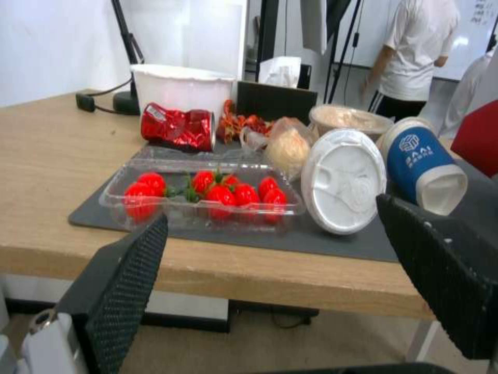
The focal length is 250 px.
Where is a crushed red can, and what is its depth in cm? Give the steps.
Pixel: (182, 130)
Edges: (175, 148), (180, 110)
Span in pixels = sqrt((180 - 175)^2 + (148 - 110)^2) = 38 px
Physical span ≈ 6.6 cm
Distance from the camera = focal length * physical span / span in pixels = 250 * 6.6 / 38 = 43.4 cm
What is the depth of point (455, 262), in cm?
7.5
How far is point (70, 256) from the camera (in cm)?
20.5
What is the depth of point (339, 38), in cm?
236.3
